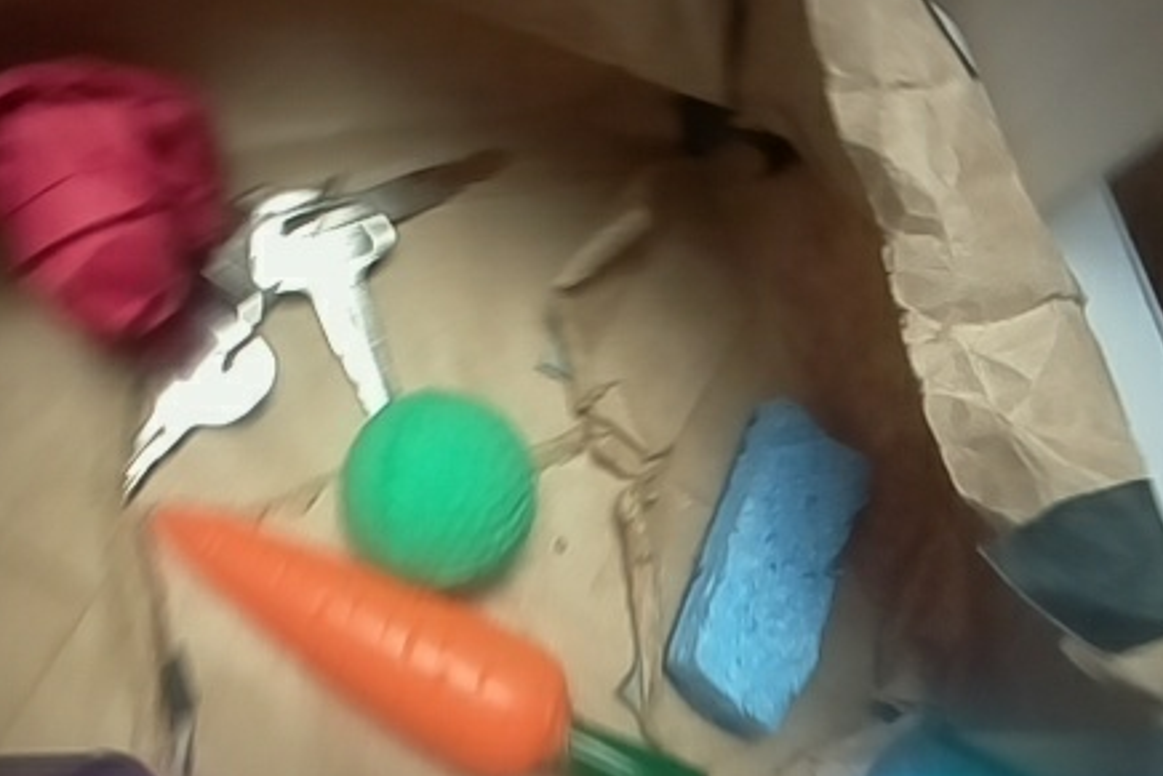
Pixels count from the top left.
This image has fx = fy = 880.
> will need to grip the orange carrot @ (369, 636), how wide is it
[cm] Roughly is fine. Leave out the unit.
3
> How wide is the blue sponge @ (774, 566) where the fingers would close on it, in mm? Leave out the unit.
30
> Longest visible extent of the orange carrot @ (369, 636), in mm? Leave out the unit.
103
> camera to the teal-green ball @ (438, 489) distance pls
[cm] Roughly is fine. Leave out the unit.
18
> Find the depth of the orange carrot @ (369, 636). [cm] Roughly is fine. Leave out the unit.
18
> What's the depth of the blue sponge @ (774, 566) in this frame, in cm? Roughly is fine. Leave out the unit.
19
